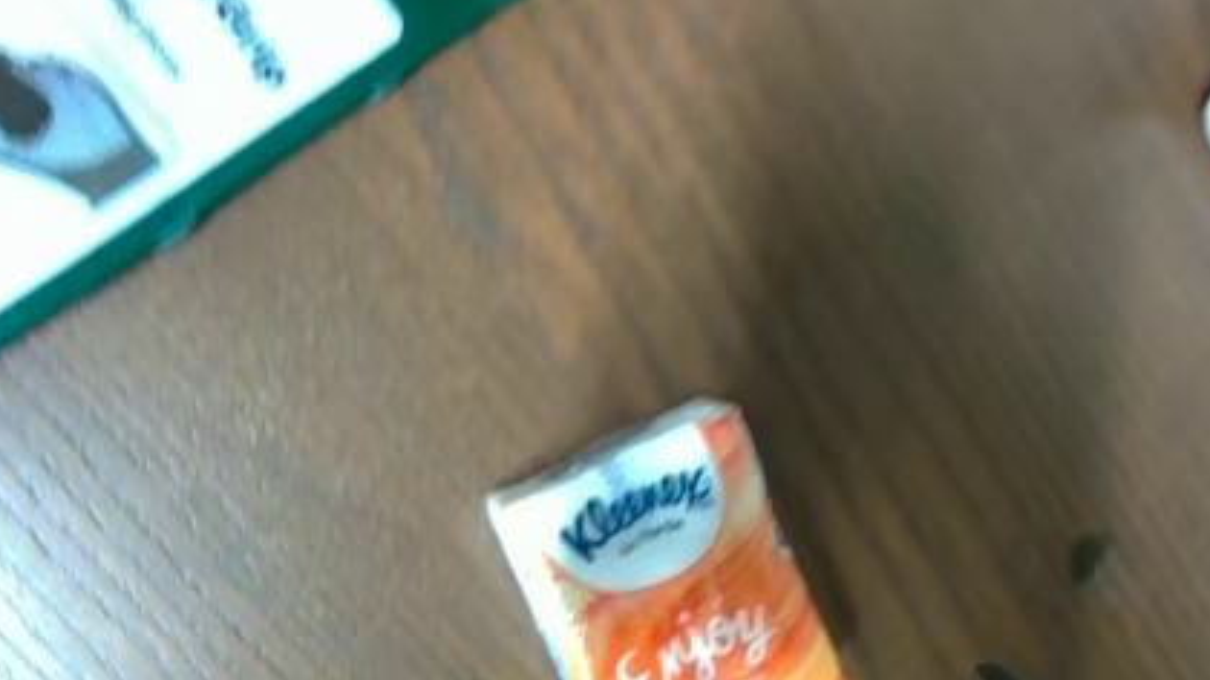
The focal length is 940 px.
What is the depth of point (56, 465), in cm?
16.6
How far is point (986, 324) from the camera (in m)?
0.247
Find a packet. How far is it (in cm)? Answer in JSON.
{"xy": [646, 548], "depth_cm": 17.6}
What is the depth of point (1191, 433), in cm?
27.4
